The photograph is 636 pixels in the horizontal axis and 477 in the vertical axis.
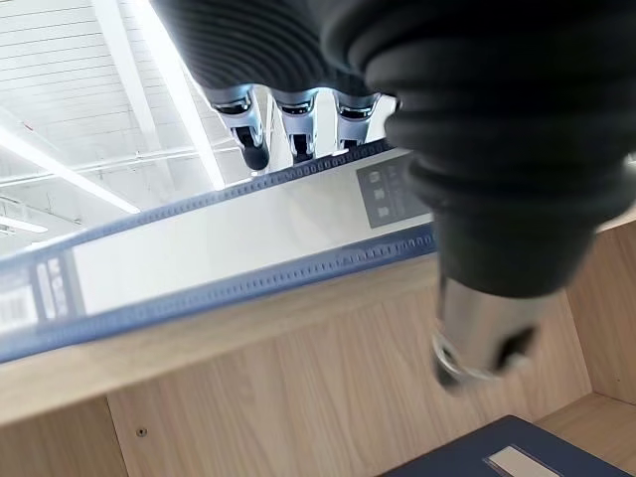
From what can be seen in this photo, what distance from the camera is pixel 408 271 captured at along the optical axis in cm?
12.4

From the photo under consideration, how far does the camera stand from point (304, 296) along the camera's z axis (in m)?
0.133

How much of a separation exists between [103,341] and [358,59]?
0.138 m

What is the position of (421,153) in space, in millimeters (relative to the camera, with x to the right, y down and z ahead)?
(21, -22, 66)

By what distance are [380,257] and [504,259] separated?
69 millimetres

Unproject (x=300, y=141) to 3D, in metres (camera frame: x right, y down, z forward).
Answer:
(-0.011, -0.055, 0.150)

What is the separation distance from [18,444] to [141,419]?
0.543 ft

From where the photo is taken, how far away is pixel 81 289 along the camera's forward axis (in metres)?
0.128

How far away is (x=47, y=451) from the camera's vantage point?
0.269 meters

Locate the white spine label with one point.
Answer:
(248, 248)

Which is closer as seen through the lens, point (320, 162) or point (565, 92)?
point (565, 92)

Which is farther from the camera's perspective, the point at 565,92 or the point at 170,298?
the point at 170,298

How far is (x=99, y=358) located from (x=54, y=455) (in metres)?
0.254

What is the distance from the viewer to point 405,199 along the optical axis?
126 millimetres

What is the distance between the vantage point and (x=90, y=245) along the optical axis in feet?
0.426

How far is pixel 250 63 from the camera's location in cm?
8.1

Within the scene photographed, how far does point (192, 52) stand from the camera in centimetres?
7.5
